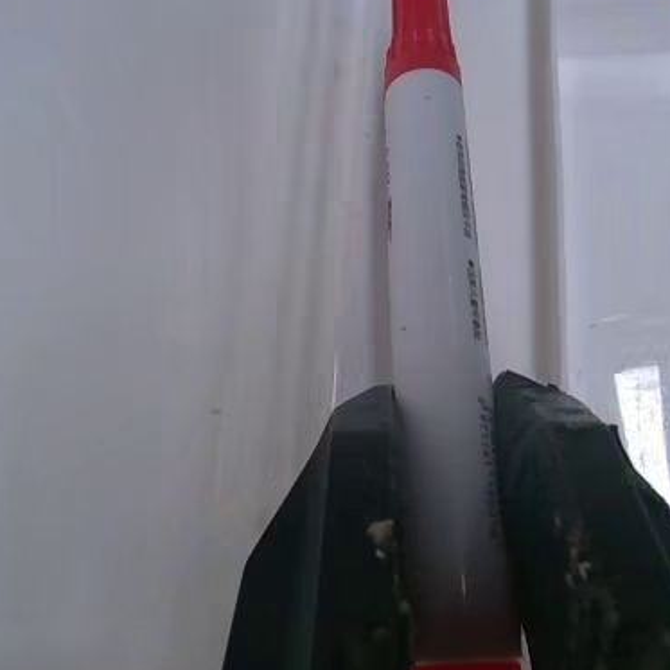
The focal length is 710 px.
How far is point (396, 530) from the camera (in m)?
0.07
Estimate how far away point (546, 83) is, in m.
0.15
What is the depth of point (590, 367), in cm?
13.4
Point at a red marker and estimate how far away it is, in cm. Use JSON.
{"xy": [466, 627], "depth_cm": 7.9}
